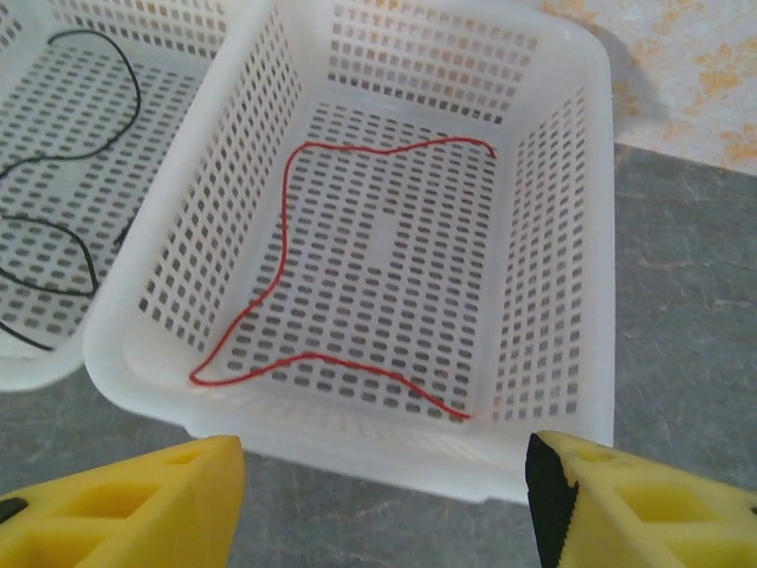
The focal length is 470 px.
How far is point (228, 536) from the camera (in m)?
0.091
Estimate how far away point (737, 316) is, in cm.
39.0
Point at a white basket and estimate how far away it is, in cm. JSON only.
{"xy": [451, 266], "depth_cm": 37.0}
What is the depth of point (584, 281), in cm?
27.5
